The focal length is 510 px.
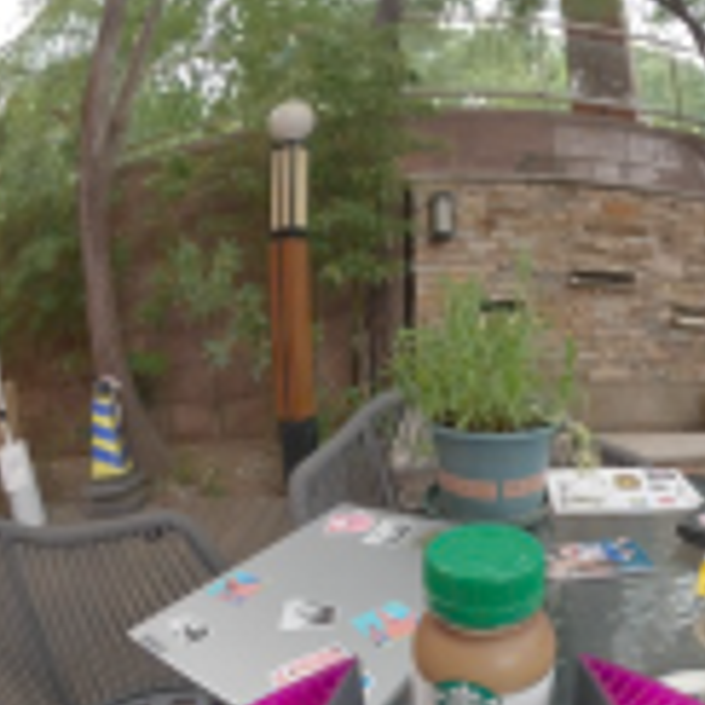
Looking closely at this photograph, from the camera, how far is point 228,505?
2.619 metres

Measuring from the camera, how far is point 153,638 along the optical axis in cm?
33.0

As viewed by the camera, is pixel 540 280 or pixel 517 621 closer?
pixel 517 621

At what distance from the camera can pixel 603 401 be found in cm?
352.8

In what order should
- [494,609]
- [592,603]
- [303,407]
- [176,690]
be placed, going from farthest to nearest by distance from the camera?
[303,407] → [176,690] → [592,603] → [494,609]

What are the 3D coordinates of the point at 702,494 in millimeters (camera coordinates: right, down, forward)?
(458, 171, 533)

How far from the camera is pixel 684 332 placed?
11.206 ft

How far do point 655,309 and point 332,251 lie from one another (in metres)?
2.496

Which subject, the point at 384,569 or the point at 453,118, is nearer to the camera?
the point at 384,569

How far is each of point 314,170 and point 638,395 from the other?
2.884m

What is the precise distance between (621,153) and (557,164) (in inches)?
22.49

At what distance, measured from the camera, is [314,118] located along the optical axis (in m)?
2.557

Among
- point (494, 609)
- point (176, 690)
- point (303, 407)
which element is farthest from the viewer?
point (303, 407)

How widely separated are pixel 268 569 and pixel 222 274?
222.2 cm

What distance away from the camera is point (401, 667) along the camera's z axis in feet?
0.936

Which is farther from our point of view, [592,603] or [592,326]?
[592,326]

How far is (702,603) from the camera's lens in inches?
12.23

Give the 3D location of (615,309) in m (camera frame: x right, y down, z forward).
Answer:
(1.944, -0.404, 3.470)

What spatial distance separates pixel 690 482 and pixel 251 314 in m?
2.296

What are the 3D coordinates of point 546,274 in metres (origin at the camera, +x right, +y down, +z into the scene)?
(1.373, -0.616, 3.501)

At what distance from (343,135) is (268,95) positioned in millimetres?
565

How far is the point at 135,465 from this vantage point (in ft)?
9.448

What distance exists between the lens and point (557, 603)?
361 millimetres
